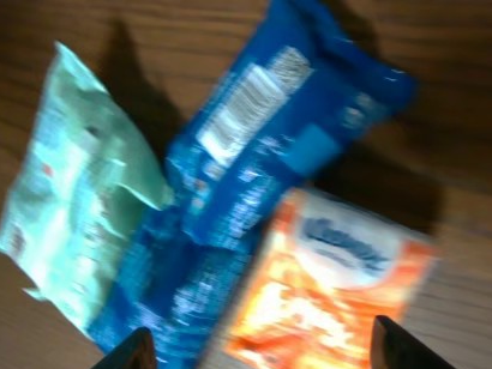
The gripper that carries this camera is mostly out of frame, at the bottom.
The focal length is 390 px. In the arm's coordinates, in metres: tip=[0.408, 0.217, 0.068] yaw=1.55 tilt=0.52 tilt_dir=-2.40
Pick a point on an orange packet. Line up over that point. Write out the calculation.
Orange packet: at (343, 265)
Spot straight below the gripper: (299, 308)
Gap right in the image ~ 0.016 m
Gap up in the image ~ 0.016 m
Image right, in the arm's axes = (cos(yaw), sin(yaw)) = (cos(1.55), sin(1.55)) = (0.021, 1.000)
Image up, in the arm's axes = (-sin(yaw), cos(yaw)) = (-1.000, 0.021)
Move = gap right * image right + gap up * image up = 0.016 * (0.021, 1.000) + 0.016 * (-1.000, 0.021) = (-0.016, 0.016) m
New position = tip + move = (0.408, 0.217) + (-0.016, 0.016) = (0.392, 0.233) m
Distance to move = sqrt((-0.016)**2 + 0.016**2) = 0.023 m
Lined up already (within 0.02 m)? 0.023 >= 0.02, so no
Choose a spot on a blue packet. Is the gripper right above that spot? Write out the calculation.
Blue packet: at (306, 91)
Spot straight below the gripper: (299, 308)
Gap right in the image ~ 0.002 m
Gap up in the image ~ 0.074 m
Image right, in the arm's axes = (cos(yaw), sin(yaw)) = (cos(1.55), sin(1.55)) = (0.021, 1.000)
Image up, in the arm's axes = (-sin(yaw), cos(yaw)) = (-1.000, 0.021)
Move = gap right * image right + gap up * image up = 0.002 * (0.021, 1.000) + 0.074 * (-1.000, 0.021) = (-0.074, 0.004) m
New position = tip + move = (0.408, 0.217) + (-0.074, 0.004) = (0.334, 0.221) m
Distance to move = sqrt((-0.074)**2 + 0.004**2) = 0.074 m
Lined up (within 0.02 m)? 0.074 >= 0.02, so no
